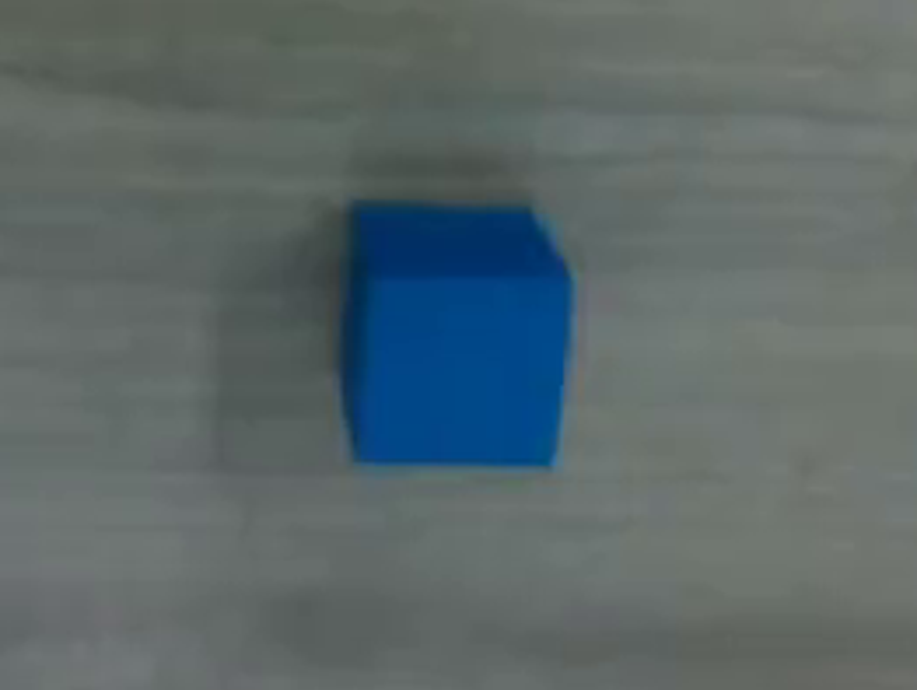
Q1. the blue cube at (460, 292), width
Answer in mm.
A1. 28 millimeters

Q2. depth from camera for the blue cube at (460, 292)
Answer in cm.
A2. Depth: 25.7 centimeters.

